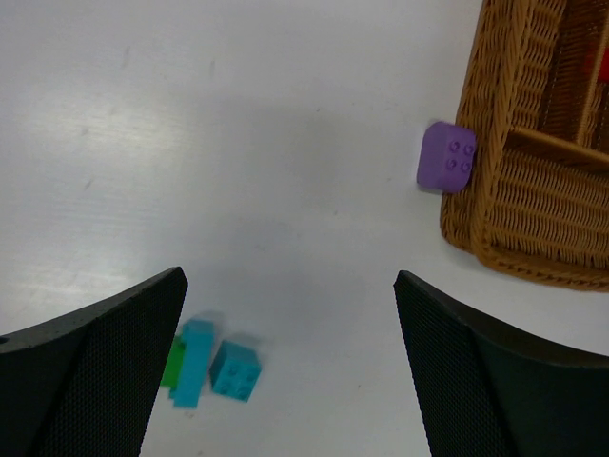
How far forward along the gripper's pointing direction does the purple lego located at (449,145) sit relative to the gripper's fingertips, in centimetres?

around 18.8 cm

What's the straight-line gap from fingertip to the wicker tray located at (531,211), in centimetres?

around 36.4 cm

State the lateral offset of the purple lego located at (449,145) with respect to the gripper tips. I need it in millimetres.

right by 133 mm

